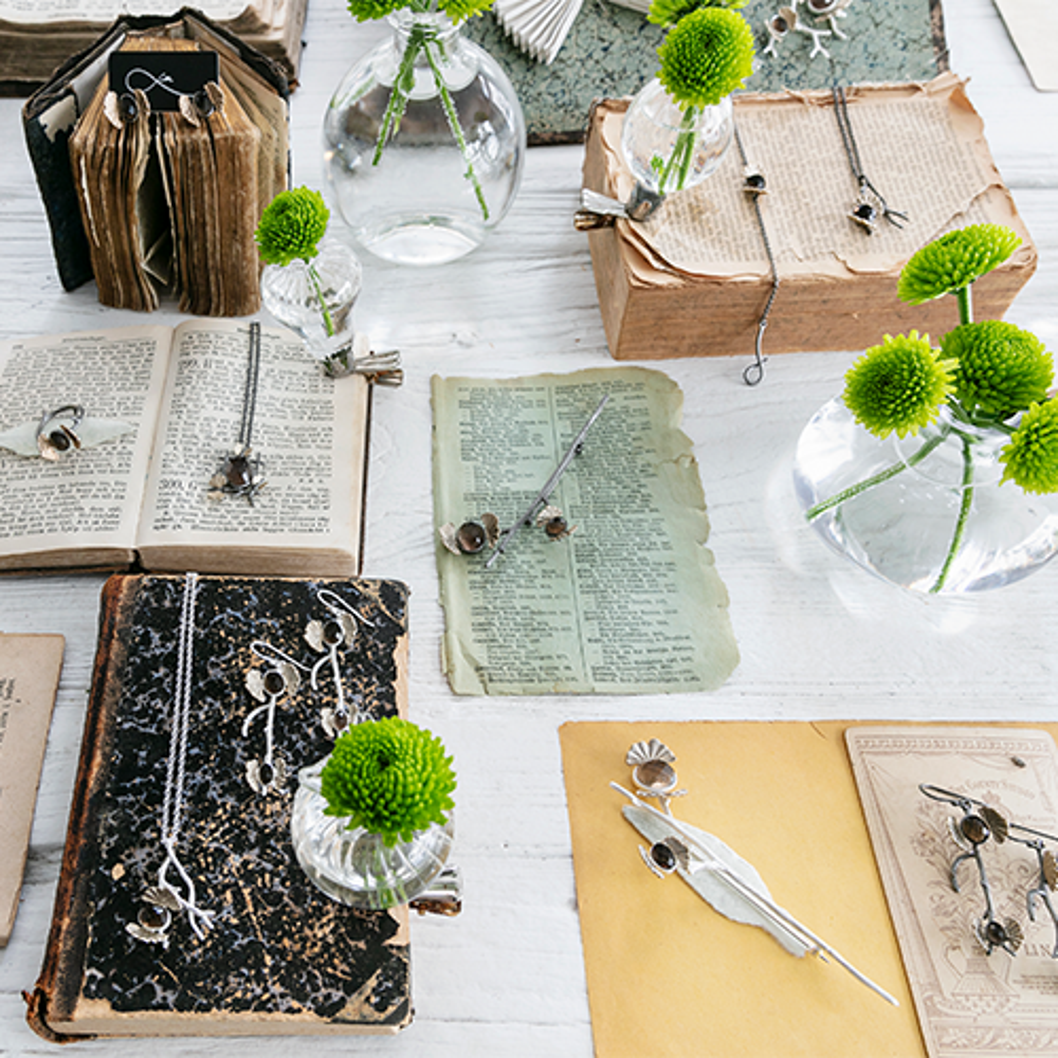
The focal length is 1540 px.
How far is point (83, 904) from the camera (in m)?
0.512
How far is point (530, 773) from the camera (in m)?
0.571
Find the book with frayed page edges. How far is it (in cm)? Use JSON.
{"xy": [223, 830], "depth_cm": 52.7}
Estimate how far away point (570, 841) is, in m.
0.559
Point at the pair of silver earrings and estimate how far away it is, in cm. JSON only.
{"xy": [290, 680], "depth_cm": 55.5}
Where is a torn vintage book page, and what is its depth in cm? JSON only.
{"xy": [608, 551], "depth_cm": 61.8}
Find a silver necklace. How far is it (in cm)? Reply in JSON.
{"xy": [172, 798], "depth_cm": 53.1}
